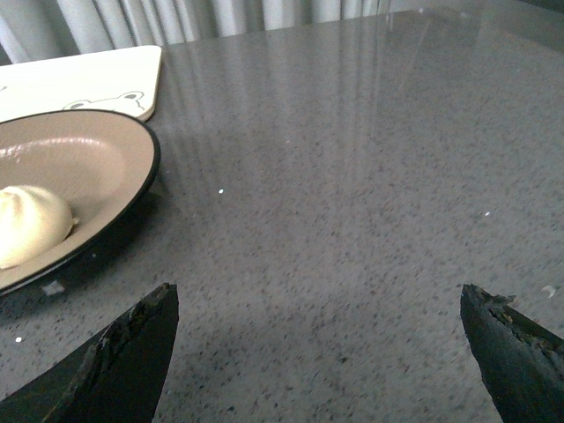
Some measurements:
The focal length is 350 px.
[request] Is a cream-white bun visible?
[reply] Yes
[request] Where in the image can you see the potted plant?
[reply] I don't see any potted plant in this image.
